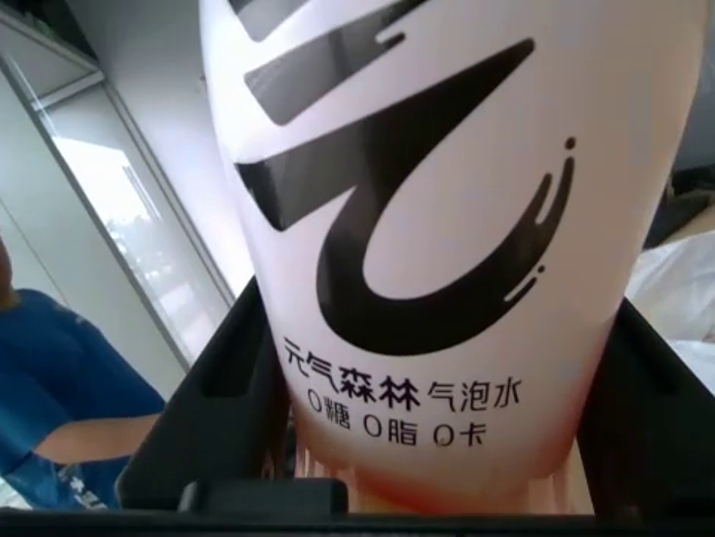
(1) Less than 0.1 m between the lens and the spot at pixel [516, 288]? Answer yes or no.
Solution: yes
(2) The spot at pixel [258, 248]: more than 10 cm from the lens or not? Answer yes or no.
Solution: no
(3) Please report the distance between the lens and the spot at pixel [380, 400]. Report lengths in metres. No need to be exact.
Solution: approximately 0.07 m
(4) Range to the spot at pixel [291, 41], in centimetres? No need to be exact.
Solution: approximately 5 cm
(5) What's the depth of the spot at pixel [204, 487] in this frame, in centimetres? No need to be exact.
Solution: approximately 6 cm
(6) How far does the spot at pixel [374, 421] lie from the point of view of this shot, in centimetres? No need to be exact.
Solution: approximately 8 cm
